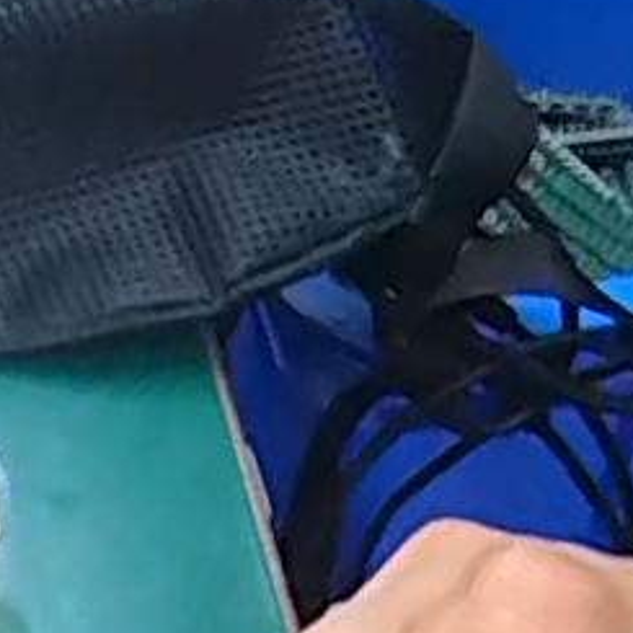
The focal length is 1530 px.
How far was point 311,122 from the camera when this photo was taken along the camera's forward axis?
1.285 ft

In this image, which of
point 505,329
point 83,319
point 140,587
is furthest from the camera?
point 505,329

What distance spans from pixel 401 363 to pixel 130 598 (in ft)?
0.372

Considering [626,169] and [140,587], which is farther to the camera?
[626,169]

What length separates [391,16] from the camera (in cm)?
39.9

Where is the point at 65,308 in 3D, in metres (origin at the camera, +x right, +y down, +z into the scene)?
(-0.063, -0.002, 0.382)

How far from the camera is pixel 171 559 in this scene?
34.1 cm

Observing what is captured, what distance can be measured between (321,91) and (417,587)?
178 mm

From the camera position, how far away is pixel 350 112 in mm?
392

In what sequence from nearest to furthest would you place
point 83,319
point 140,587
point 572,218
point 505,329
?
1. point 140,587
2. point 83,319
3. point 505,329
4. point 572,218

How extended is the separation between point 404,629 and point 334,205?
0.165 metres

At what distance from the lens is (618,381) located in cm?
44.0

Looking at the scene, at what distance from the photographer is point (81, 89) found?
39.0 cm

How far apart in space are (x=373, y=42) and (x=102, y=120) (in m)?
0.073

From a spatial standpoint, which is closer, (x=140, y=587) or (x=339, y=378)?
(x=140, y=587)

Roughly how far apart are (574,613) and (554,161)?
28.03 inches

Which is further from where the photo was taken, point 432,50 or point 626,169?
point 626,169

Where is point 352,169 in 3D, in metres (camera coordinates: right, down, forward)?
(0.009, -0.037, 0.390)

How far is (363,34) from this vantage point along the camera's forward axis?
393 mm

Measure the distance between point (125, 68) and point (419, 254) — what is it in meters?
0.092

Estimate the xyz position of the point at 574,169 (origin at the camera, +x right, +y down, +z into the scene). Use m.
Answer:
(0.152, -0.088, 0.922)

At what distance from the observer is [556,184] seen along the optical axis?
0.912 meters

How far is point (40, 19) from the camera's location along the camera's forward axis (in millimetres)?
390
